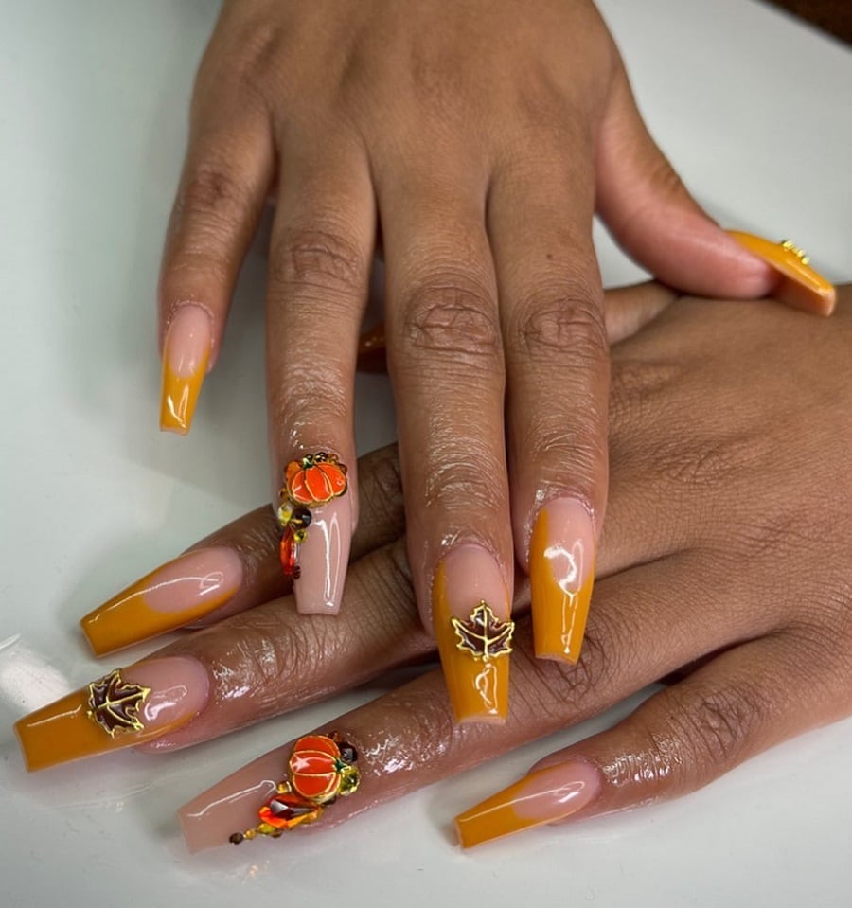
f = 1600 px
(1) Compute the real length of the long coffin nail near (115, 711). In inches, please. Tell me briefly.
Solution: It's about 1.2 in long.
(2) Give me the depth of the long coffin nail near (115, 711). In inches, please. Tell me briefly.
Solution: The camera is 9.5 in from the long coffin nail near (115, 711).
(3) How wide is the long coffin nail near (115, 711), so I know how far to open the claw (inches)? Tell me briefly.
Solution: I'd say 0.4 in.
